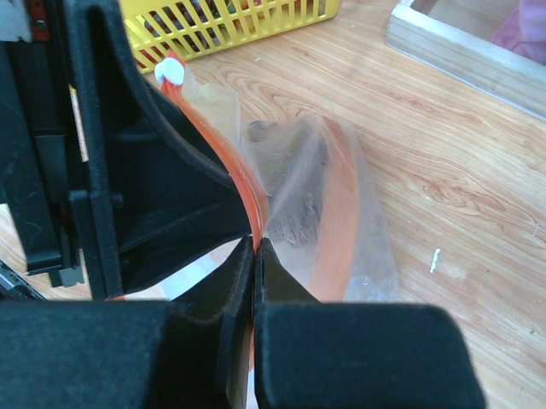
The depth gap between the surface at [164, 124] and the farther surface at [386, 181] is 0.271 m.
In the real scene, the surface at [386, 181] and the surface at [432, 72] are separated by 0.140 m, point to point.
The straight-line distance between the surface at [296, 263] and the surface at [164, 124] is 0.264 m.
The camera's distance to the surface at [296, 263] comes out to 0.341 m.
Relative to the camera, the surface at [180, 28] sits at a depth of 0.374 m.
